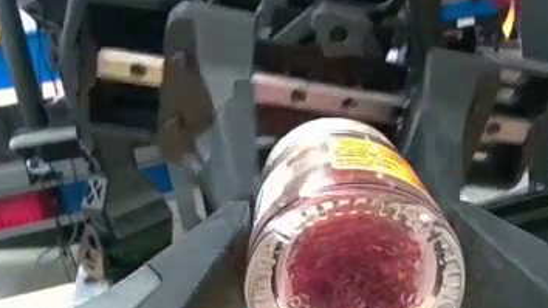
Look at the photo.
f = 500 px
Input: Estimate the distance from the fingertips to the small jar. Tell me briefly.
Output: My estimate: 24 mm.
